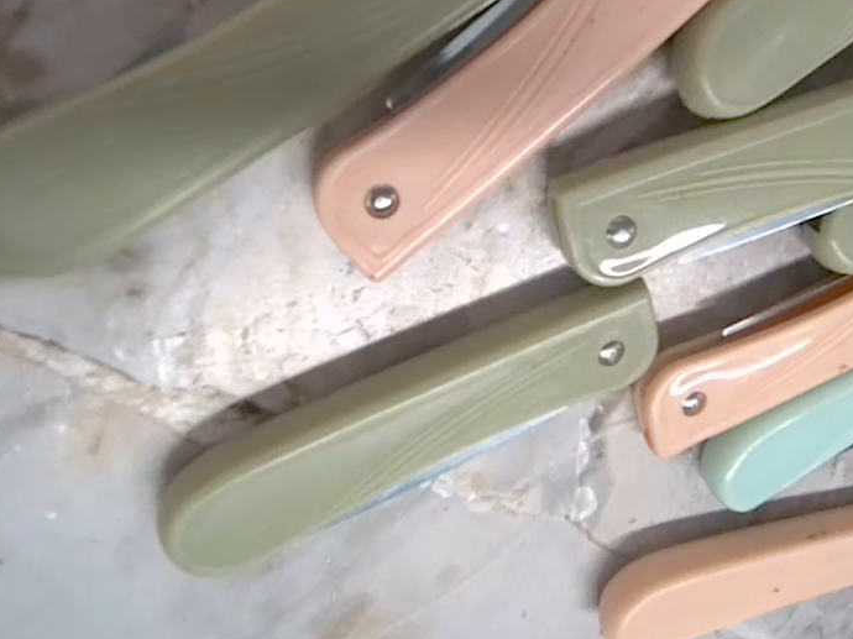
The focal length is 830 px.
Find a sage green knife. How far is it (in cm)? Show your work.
Pixel: (726, 183)
Opposite edges: (779, 103), (815, 215)
Size in the image = √((815 - 779)² + (215 - 103)²) = 118 px
Actual size ≈ 2.2 cm
Depth = focal length · actual size / size in the image = 830 · 2.2 / 118 = 15.5 cm
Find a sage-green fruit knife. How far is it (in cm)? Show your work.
Pixel: (380, 435)
Opposite edges: (161, 539), (649, 308)
Size in the image = √((649 - 161)² + (539 - 308)²) = 540 px
Actual size ≈ 9.6 cm
Depth = focal length · actual size / size in the image = 830 · 9.6 / 540 = 14.8 cm
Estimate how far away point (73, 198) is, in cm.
12.1
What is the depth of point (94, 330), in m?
0.14
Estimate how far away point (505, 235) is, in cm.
15.8
